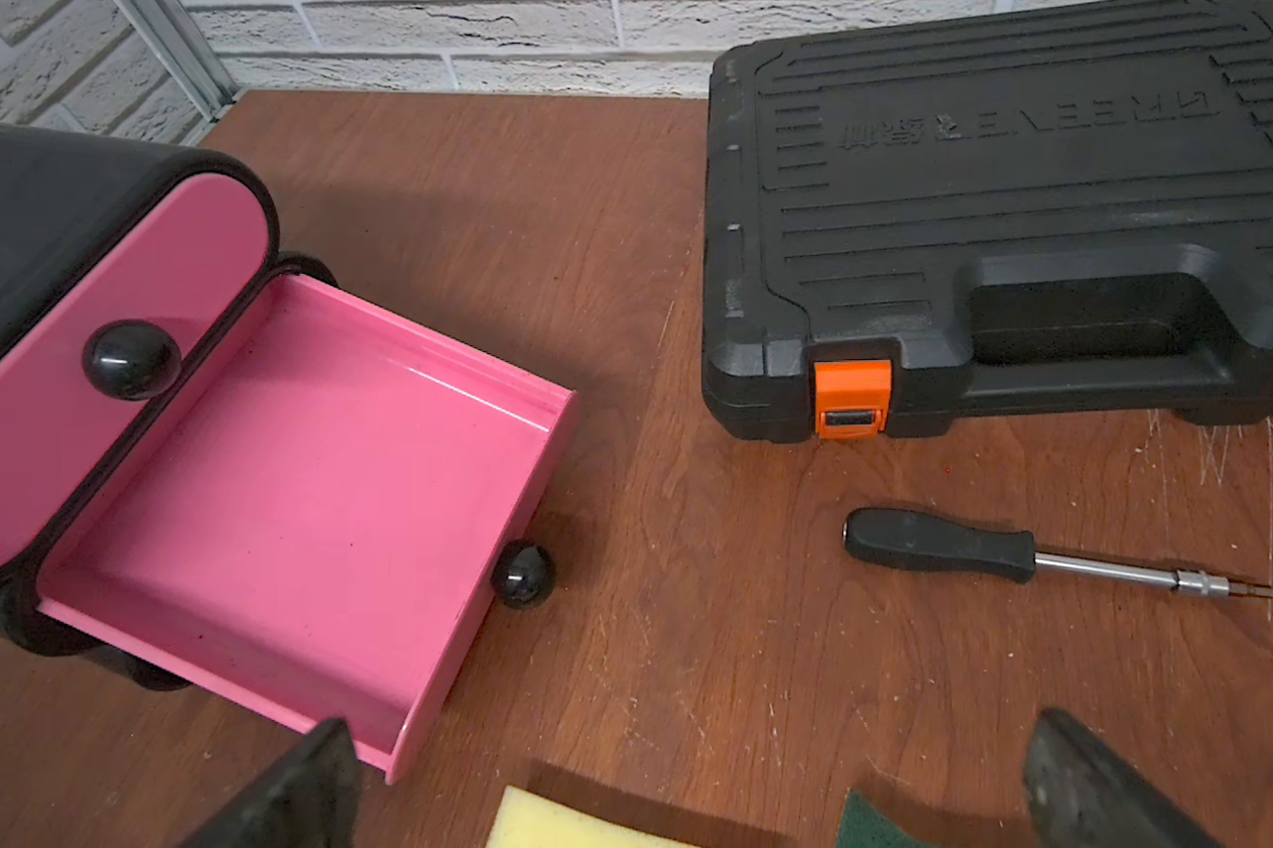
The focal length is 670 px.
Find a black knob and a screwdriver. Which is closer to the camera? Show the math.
Black knob: at (129, 361), depth ≈ 26.0 cm
Screwdriver: at (897, 539), depth ≈ 31.9 cm
Compare the depths: 26.0 < 31.9
Answer: black knob
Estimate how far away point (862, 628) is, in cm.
32.0
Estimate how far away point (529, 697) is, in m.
0.321
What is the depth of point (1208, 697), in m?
0.287
